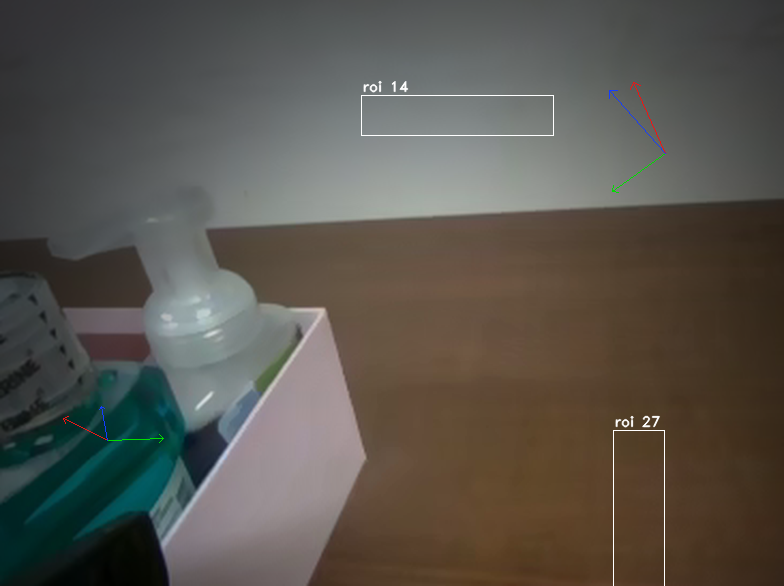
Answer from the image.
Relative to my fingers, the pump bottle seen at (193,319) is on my left.
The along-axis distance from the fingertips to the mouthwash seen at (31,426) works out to 75 mm.
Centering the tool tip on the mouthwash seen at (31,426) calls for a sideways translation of 120 mm to the left.
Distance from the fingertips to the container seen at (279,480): 204 mm.
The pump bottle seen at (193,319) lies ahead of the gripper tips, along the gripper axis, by 156 mm.
